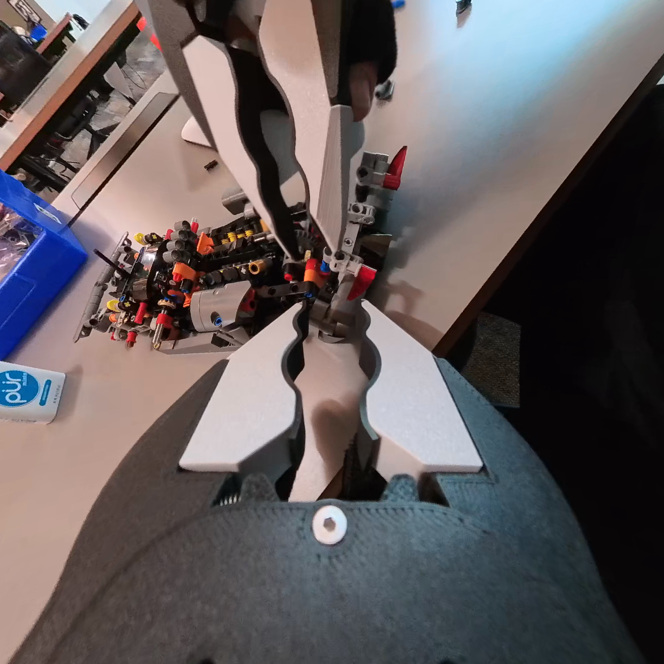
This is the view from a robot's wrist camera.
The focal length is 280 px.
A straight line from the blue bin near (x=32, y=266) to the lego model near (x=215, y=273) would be 12 in long.
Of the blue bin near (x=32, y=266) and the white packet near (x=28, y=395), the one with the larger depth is the blue bin.
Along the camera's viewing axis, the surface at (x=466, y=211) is 7 in out.
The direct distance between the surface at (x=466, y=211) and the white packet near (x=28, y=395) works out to 16 in.
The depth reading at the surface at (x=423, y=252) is 7 in.
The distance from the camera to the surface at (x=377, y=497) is 5 in.
